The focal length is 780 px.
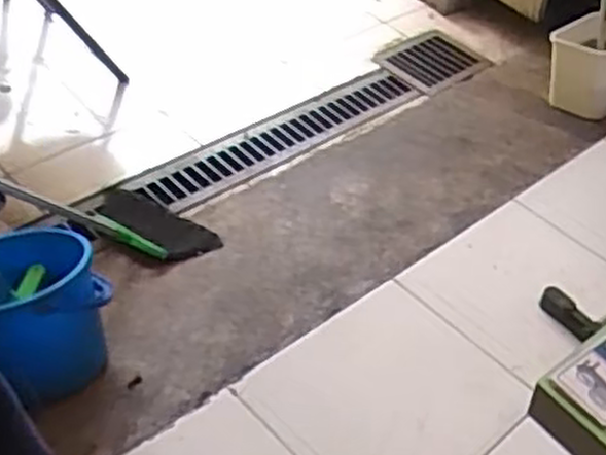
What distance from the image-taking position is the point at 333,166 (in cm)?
192.4

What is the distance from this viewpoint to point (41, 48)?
2.266 metres

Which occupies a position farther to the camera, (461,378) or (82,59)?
(82,59)

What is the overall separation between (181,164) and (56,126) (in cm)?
42.8

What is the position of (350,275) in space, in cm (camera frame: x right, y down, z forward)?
(9.6, 9.5, 157.3)

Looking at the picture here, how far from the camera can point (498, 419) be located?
1.325m

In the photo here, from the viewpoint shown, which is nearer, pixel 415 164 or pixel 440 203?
pixel 440 203

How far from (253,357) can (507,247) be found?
57.2cm

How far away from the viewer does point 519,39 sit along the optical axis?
2.237m

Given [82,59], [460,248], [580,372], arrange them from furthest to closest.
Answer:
1. [82,59]
2. [460,248]
3. [580,372]

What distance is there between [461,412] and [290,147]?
0.907 metres

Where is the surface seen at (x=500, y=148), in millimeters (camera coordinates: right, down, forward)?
(509, -205, 1977)

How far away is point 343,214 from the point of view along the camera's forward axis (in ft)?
5.863

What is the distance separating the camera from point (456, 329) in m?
1.485

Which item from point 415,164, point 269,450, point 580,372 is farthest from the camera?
point 415,164

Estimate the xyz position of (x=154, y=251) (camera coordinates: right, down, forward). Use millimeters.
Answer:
(-296, 49, 1721)

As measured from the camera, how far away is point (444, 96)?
215.8 cm

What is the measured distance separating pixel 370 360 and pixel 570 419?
0.909 m

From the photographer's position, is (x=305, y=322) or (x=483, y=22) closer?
(x=305, y=322)

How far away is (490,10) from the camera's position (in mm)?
2315

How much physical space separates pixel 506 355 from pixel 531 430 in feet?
0.566

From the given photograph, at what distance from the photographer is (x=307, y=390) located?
1.368 metres

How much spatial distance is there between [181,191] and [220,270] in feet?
1.087
